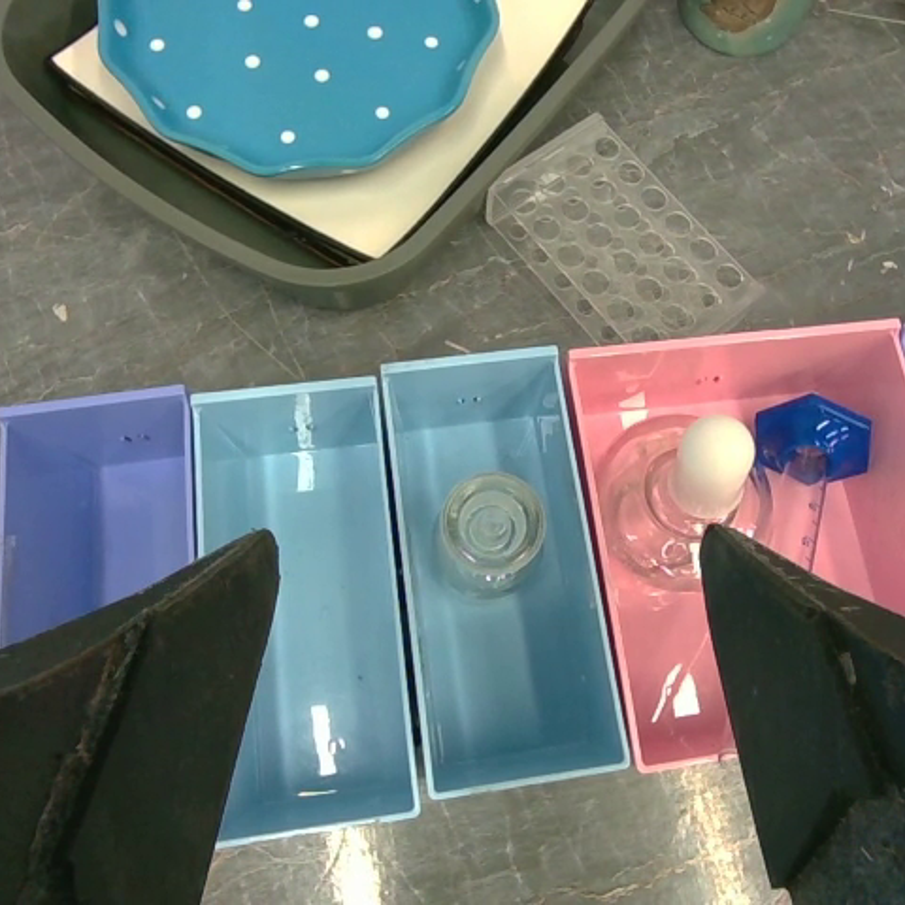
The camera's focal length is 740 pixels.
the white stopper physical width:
2.5 centimeters
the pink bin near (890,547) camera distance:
34.3 centimeters
